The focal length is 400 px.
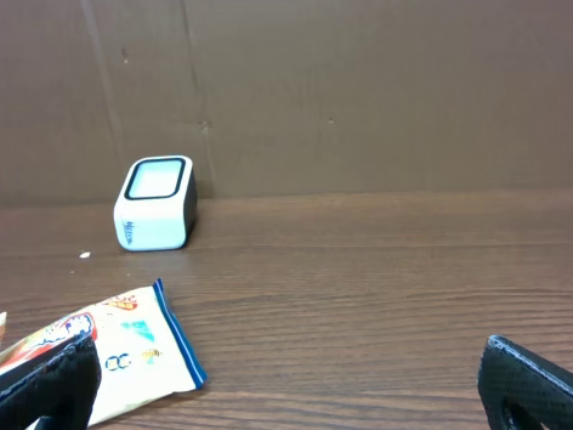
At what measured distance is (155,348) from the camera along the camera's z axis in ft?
1.057

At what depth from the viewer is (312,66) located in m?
0.559

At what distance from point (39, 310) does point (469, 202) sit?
569 millimetres

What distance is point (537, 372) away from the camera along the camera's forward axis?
0.074 meters

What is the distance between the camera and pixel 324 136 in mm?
604

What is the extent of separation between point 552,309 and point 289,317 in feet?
0.805

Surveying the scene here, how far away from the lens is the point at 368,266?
1.464 feet

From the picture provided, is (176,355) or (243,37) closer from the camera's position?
(176,355)

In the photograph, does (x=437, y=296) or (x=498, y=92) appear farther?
(x=498, y=92)

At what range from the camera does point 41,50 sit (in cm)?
57.2

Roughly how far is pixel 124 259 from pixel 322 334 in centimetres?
28.1

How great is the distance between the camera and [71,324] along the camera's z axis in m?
0.338

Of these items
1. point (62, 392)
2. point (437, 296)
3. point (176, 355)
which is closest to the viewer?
point (62, 392)

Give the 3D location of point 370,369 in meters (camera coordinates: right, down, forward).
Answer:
(0.068, 0.124, 0.315)

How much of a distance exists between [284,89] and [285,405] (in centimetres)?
43.2

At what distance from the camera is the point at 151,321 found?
347 millimetres

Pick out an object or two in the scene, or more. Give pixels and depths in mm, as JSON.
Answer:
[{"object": "brown cardboard wall", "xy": [412, 94], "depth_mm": 568}]

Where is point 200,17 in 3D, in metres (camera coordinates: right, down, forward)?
(-0.118, -0.273, 0.539)
